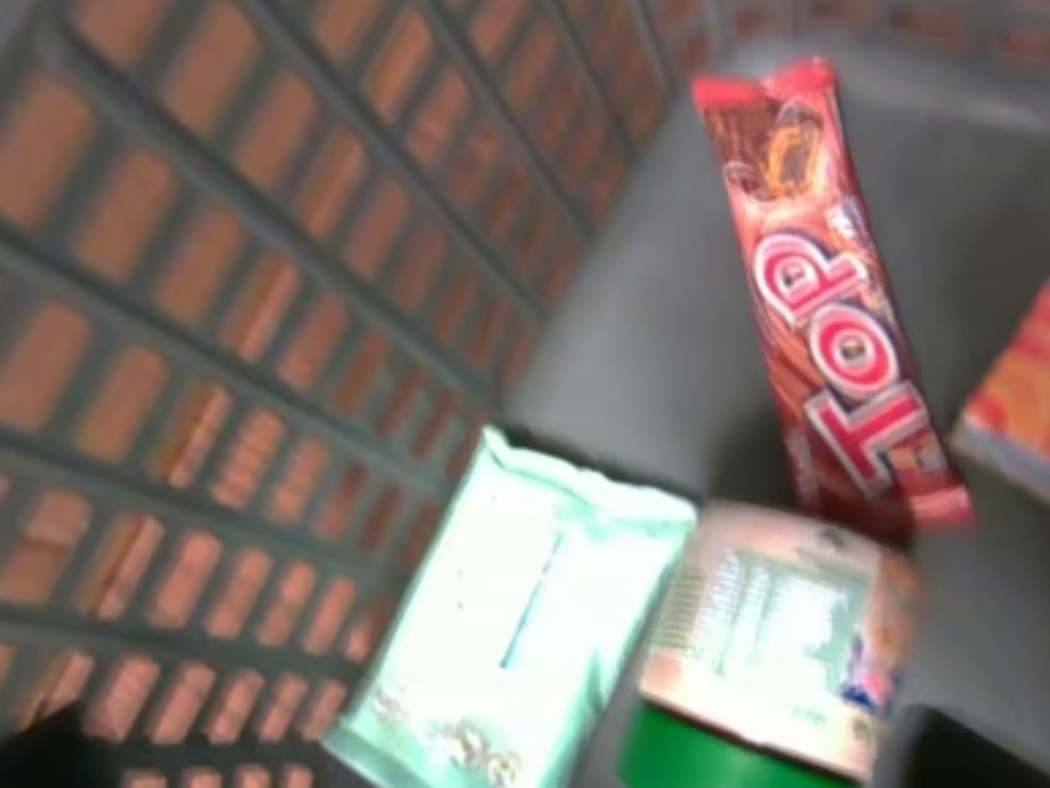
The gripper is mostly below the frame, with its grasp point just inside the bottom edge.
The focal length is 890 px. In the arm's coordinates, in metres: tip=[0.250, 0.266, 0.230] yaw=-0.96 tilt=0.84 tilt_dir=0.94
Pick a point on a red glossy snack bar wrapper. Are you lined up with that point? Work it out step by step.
Red glossy snack bar wrapper: pixel (876, 478)
Where the gripper would land, going straight down: (669, 747)
Offset right in the image ≈ 0.058 m
Offset up in the image ≈ 0.080 m
Image right, in the arm's axes = (cos(yaw), sin(yaw)) = (cos(-0.96), sin(-0.96)) = (0.574, -0.819)
Image up, in the arm's axes = (-sin(yaw), cos(yaw)) = (0.819, 0.574)
Move = offset right · image right + offset up · image up = 0.058 · (0.574, -0.819) + 0.080 · (0.819, 0.574) = (0.099, -0.002) m
Target = tip + move = (0.250, 0.266) + (0.099, -0.002) = (0.349, 0.264) m
Length of the move = √(0.099² + (-0.002)²) = 0.099 m
Lined up (within 0.02 m)? 0.099 ≥ 0.02, so no
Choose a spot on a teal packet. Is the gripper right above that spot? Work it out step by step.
Teal packet: pixel (470, 721)
Where the gripper would land, going straight down: (669, 747)
Offset right in the image ≈ -0.075 m
Offset up in the image ≈ 0.008 m
Image right, in the arm's axes = (cos(yaw), sin(yaw)) = (cos(-0.96), sin(-0.96)) = (0.574, -0.819)
Image up, in the arm's axes = (-sin(yaw), cos(yaw)) = (0.819, 0.574)
Move = offset right · image right + offset up · image up = -0.075 · (0.574, -0.819) + 0.008 · (0.819, 0.574) = (-0.036, 0.066) m
Target = tip + move = (0.250, 0.266) + (-0.036, 0.066) = (0.214, 0.332) m
Length of the move = √((-0.036)² + 0.066²) = 0.075 m
Lined up (within 0.02 m)? 0.075 ≥ 0.02, so no
